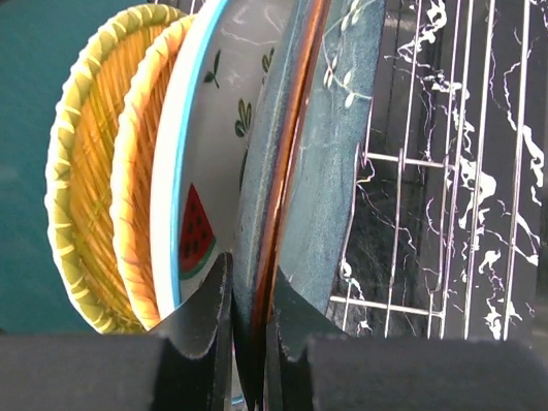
- So how far away from us is the spot at pixel column 203, row 114 in this picture?
- Roughly 14.6 centimetres from the viewpoint.
- So how far away from us is the spot at pixel column 476, row 99 in this picture?
- Roughly 34.4 centimetres from the viewpoint.
- So how far away from us is the spot at pixel column 14, row 316 in this picture?
- Roughly 17.0 centimetres from the viewpoint.
- So how far away from us is the spot at pixel column 156, row 69 in this picture?
- Roughly 15.5 centimetres from the viewpoint.
- So how far away from us is the spot at pixel column 388, row 89 in this picture?
- Roughly 34.3 centimetres from the viewpoint.
- So how far away from us is the spot at pixel column 336, row 353 in this picture?
- Roughly 3.9 centimetres from the viewpoint.
